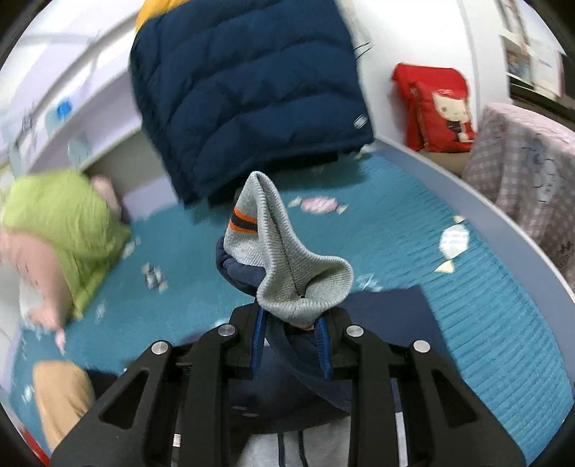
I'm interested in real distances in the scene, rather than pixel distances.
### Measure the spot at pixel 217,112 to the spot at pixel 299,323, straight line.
roughly 52.3 centimetres

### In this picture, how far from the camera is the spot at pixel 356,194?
roughly 60.0 centimetres

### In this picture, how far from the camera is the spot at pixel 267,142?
roughly 53.5 centimetres

